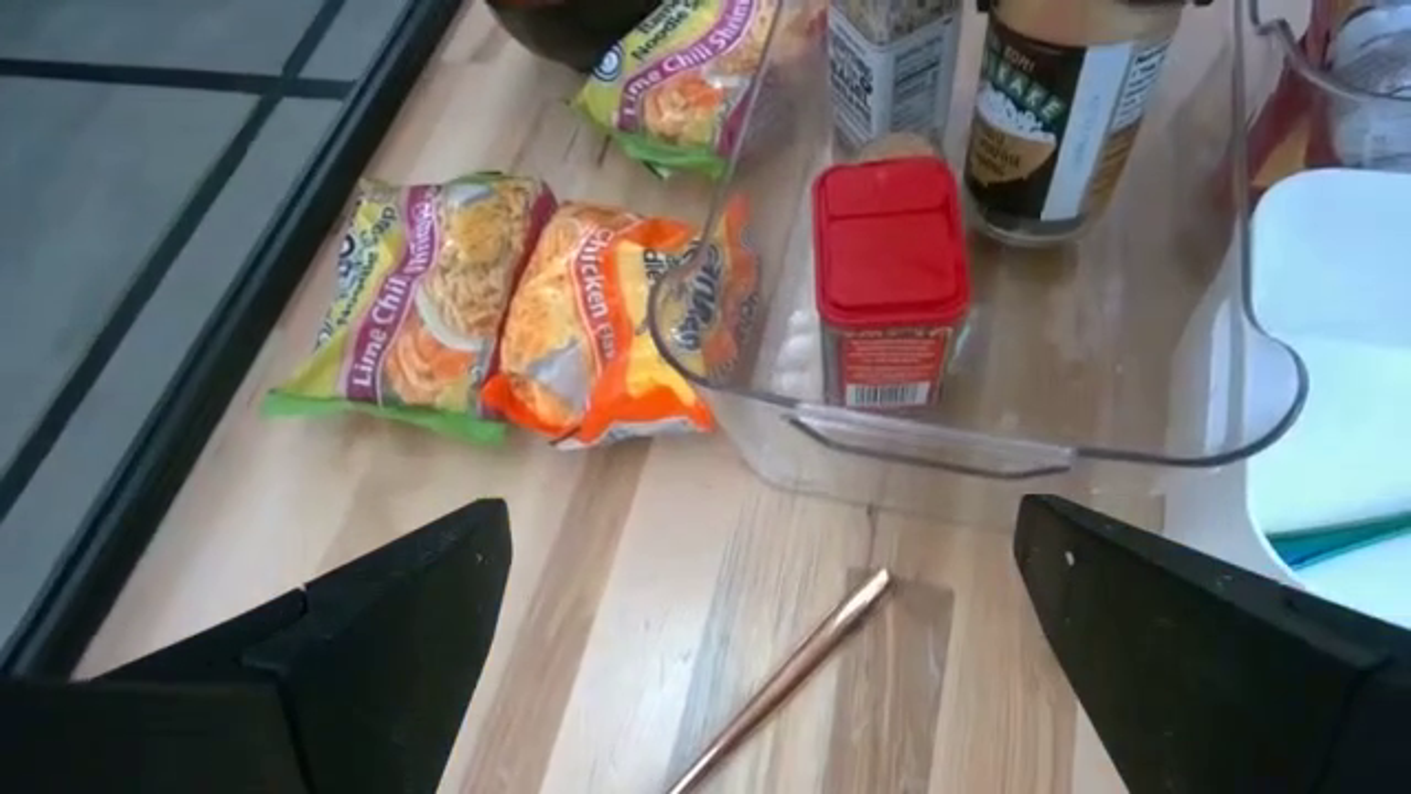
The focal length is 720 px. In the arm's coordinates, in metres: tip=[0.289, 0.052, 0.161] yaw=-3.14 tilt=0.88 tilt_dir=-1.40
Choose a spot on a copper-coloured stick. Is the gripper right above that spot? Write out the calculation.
Copper-coloured stick: pixel (785, 684)
Spot straight below the gripper: (836, 689)
Offset right in the image ≈ -0.018 m
Offset up in the image ≈ 0.002 m
Image right, in the arm's axes = (cos(yaw), sin(yaw)) = (cos(-3.14), sin(-3.14)) = (-1.000, -0.002)
Image up, in the arm's axes = (-sin(yaw), cos(yaw)) = (0.002, -1.000)
Move = offset right * image right + offset up * image up = -0.018 * (-1.000, -0.002) + 0.002 * (0.002, -1.000) = (0.018, -0.002) m
Goal = tip + move = (0.289, 0.052) + (0.018, -0.002) = (0.307, 0.050) m
Distance to move = sqrt(0.018^2 + (-0.002)^2) = 0.018 m
Lined up (within 0.02 m)? 0.018 < 0.02, so yes
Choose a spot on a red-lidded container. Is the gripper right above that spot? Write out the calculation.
Red-lidded container: pixel (887, 279)
Spot straight below the gripper: (836, 689)
Offset right in the image ≈ 0.029 m
Offset up in the image ≈ 0.109 m
Image right, in the arm's axes = (cos(yaw), sin(yaw)) = (cos(-3.14), sin(-3.14)) = (-1.000, -0.002)
Image up, in the arm's axes = (-sin(yaw), cos(yaw)) = (0.002, -1.000)
Move = offset right * image right + offset up * image up = 0.029 * (-1.000, -0.002) + 0.109 * (0.002, -1.000) = (-0.029, -0.109) m
Goal = tip + move = (0.289, 0.052) + (-0.029, -0.109) = (0.260, -0.057) m
Distance to move = sqrt((-0.029)^2 + (-0.109)^2) = 0.113 m
Lined up (within 0.02 m)? 0.113 >= 0.02, so no
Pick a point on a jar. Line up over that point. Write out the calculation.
Jar: pixel (1079, 111)
Spot straight below the gripper: (836, 689)
Offset right in the image ≈ 0.100 m
Offset up in the image ≈ 0.168 m
Image right, in the arm's axes = (cos(yaw), sin(yaw)) = (cos(-3.14), sin(-3.14)) = (-1.000, -0.002)
Image up, in the arm's axes = (-sin(yaw), cos(yaw)) = (0.002, -1.000)
Move = offset right * image right + offset up * image up = 0.100 * (-1.000, -0.002) + 0.168 * (0.002, -1.000) = (-0.100, -0.168) m
Goal = tip + move = (0.289, 0.052) + (-0.100, -0.168) = (0.189, -0.116) m
Distance to move = sqrt((-0.100)^2 + (-0.168)^2) = 0.196 m
Lined up to begin with (within 0.02 m)? 0.196 >= 0.02, so no
